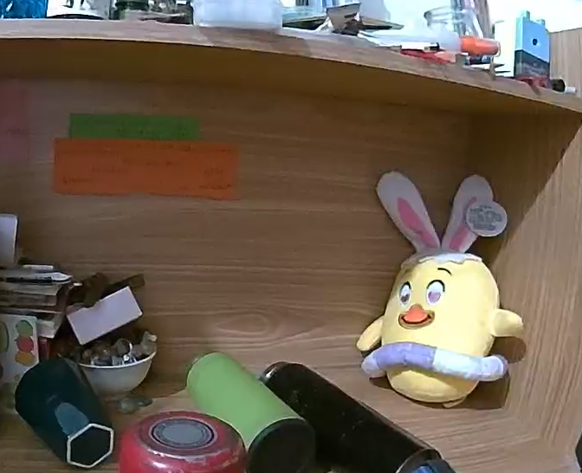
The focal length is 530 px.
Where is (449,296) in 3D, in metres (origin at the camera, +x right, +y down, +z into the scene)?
(0.182, 0.063, 0.588)

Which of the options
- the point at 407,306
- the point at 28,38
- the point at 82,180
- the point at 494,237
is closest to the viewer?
the point at 28,38

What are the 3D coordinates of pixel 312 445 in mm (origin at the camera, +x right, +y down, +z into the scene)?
(22, 171, 416)

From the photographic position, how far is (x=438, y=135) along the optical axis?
70.9cm

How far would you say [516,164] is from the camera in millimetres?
626

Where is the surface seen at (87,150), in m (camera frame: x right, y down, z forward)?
(-0.225, -0.103, 0.568)

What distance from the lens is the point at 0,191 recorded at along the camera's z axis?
0.540m

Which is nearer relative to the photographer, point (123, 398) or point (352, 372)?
point (123, 398)

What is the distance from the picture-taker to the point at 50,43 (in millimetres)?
359

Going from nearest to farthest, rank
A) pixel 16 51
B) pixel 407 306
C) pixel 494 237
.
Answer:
pixel 16 51 < pixel 407 306 < pixel 494 237

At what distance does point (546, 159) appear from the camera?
577 millimetres

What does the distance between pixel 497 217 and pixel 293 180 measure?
0.264 m

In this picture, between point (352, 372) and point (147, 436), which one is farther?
point (352, 372)

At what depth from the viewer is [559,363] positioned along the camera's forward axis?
53.6 centimetres

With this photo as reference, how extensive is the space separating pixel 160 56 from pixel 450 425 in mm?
485

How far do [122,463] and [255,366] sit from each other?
44.1cm

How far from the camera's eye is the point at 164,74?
1.702 ft

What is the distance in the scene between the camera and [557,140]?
0.557 m

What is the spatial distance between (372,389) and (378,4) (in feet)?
1.663

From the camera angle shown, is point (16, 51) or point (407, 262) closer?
point (16, 51)

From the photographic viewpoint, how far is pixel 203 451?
0.734ft

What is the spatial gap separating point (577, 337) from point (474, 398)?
0.593 ft

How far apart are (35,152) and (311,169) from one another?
1.081ft
